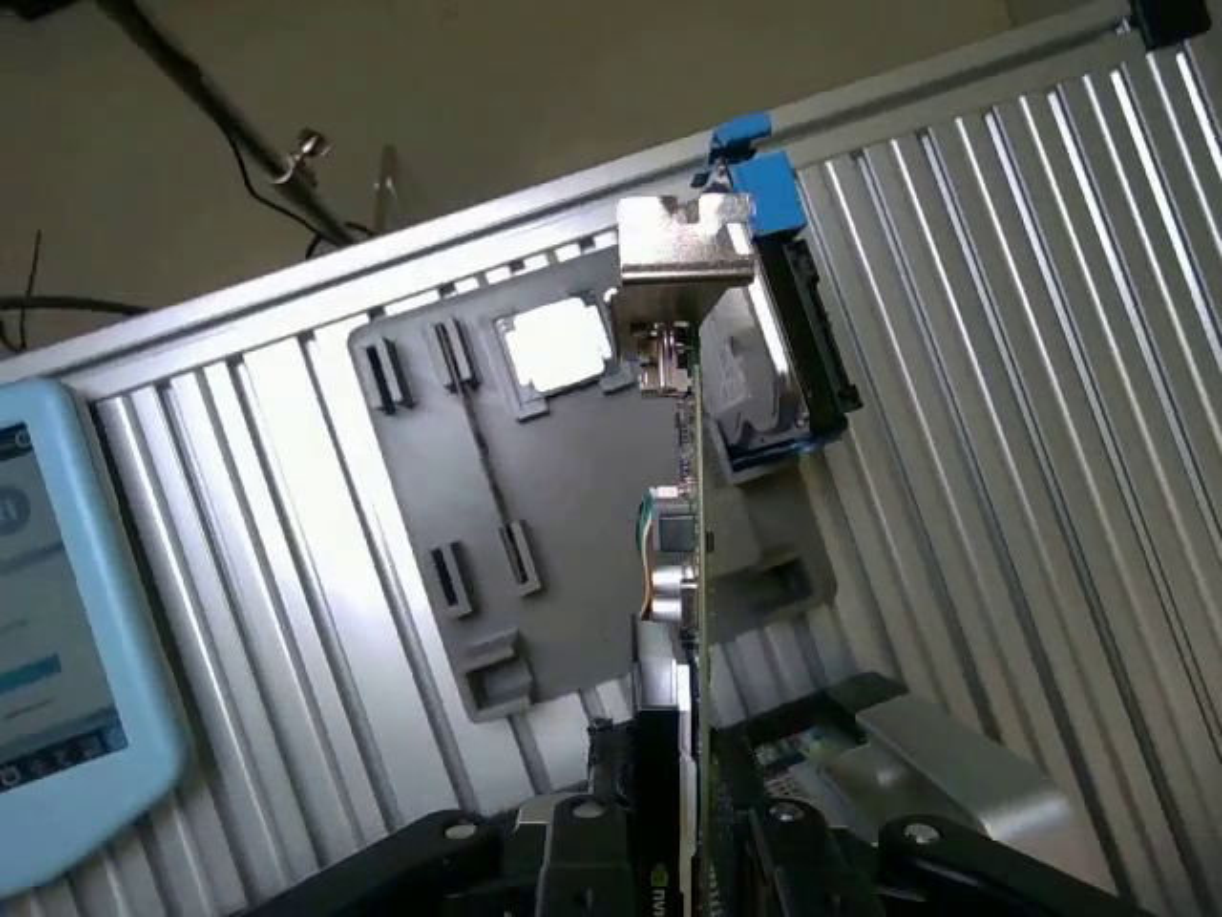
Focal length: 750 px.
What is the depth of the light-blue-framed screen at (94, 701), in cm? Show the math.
Physical span ≈ 19.9 cm
Edge pixels: (94, 432), (94, 851)
Span in pixels = 851 - 432 = 419 px
Depth = focal length * physical span / span in pixels = 750 * 19.9 / 419 = 35.6 cm
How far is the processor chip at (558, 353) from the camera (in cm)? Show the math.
Physical span ≈ 4.5 cm
Edge pixels: (543, 307), (570, 389)
Span in pixels = sqrt((570 - 543)^2 + (389 - 307)^2) = 86 px
Depth = focal length * physical span / span in pixels = 750 * 4.5 / 86 = 39.2 cm
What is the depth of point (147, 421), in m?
0.40
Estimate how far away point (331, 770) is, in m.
0.39
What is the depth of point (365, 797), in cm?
39.1
